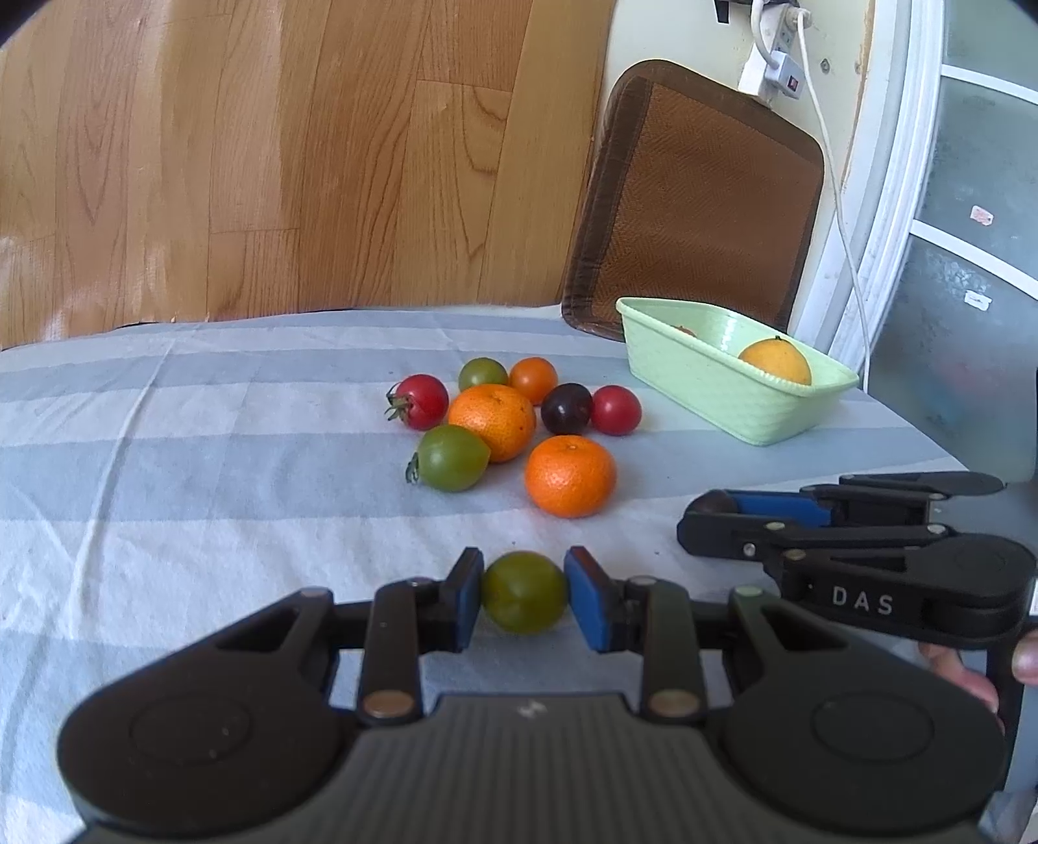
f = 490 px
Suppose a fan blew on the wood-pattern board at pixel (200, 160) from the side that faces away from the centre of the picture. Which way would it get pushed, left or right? Right.
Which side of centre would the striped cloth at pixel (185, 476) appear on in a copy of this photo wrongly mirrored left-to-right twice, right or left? Left.
